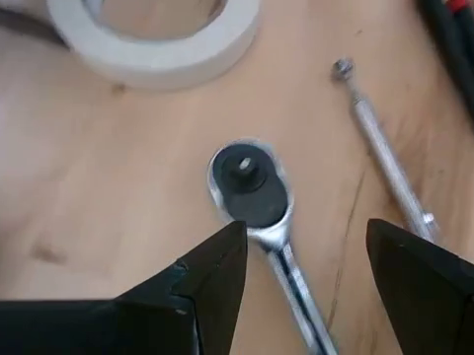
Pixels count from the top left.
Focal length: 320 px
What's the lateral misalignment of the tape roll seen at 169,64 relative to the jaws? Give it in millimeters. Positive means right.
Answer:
-66
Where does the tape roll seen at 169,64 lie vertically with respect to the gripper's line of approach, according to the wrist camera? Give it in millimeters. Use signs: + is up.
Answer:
+56
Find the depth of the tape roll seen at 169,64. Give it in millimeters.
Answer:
163
